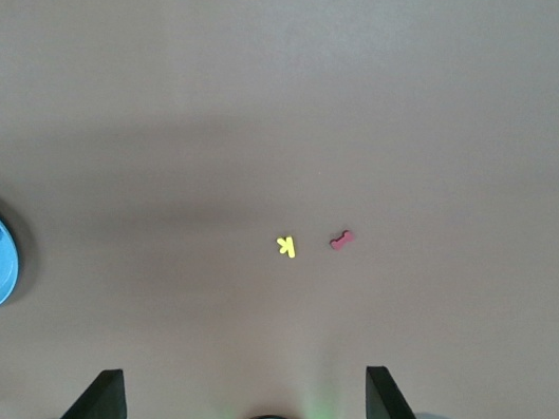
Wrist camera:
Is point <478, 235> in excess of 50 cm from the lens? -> Yes.
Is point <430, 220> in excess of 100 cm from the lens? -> No.
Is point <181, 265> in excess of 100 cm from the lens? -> No.
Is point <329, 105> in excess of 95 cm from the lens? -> No.
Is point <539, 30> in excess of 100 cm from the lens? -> No.
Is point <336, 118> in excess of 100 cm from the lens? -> No.
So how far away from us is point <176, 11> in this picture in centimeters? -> 49.9
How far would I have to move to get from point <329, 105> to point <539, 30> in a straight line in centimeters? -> 27.8
